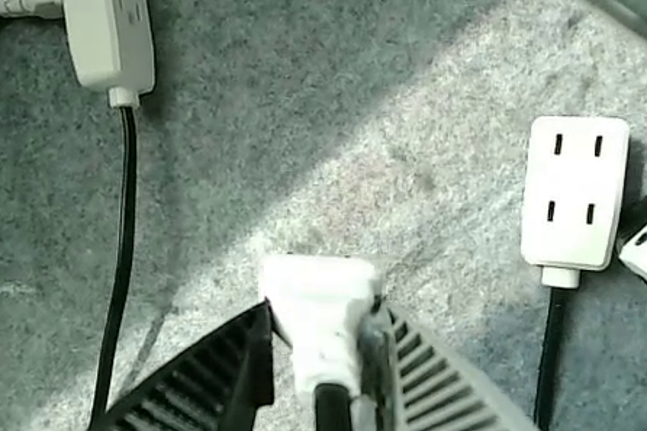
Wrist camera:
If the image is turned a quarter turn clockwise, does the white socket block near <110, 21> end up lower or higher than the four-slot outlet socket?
higher
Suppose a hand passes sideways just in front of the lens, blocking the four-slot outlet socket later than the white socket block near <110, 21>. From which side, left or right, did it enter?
left
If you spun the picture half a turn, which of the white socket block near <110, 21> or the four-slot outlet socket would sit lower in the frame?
the white socket block
